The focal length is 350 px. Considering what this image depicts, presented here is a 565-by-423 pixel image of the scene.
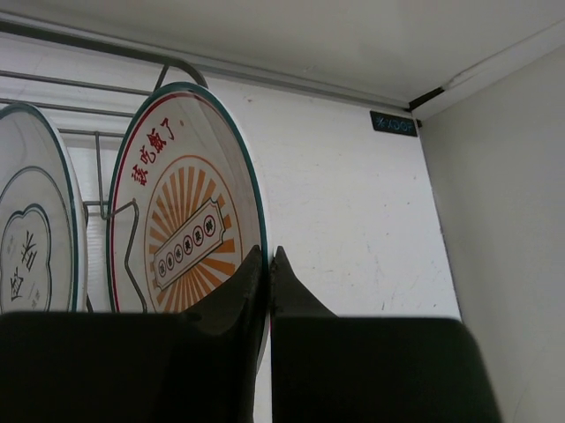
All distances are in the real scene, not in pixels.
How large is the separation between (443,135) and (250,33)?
0.411 meters

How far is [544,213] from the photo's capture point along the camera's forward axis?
49.5cm

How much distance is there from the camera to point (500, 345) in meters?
0.553

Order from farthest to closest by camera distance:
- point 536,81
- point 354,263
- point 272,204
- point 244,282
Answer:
point 536,81
point 354,263
point 272,204
point 244,282

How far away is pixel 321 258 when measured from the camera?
41.5 centimetres

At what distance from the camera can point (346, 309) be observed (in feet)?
1.371

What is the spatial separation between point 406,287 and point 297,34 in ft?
1.165

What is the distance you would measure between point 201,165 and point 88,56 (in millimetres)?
213

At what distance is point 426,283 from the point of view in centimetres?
50.9

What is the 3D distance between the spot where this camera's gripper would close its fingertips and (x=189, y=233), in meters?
0.083

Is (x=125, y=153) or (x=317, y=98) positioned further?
(x=317, y=98)

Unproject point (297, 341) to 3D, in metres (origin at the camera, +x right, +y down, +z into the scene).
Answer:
(0.001, 0.012, 0.032)

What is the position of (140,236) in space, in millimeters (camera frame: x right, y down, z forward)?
(-105, 15, 255)

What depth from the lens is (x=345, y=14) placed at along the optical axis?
360 millimetres

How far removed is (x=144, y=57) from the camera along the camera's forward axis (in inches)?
13.38

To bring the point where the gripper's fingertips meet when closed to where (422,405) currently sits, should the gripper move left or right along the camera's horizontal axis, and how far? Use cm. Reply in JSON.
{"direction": "right", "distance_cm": 1.8}

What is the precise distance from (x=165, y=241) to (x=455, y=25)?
16.23 inches

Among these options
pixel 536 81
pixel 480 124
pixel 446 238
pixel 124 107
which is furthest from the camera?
pixel 446 238

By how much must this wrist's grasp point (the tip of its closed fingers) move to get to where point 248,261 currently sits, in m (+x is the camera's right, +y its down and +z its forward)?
(-0.006, -0.001, -0.026)

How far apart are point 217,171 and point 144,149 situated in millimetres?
81

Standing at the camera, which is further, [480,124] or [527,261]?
[480,124]

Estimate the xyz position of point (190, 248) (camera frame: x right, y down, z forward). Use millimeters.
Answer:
(-57, 20, 213)

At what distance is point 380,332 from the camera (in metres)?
0.033

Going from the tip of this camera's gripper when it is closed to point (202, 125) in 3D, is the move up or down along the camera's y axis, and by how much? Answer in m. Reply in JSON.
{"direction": "up", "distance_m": 0.070}

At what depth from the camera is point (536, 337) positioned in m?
0.511

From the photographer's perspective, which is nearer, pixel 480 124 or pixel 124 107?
pixel 124 107

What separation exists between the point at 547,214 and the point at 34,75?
63.8 centimetres
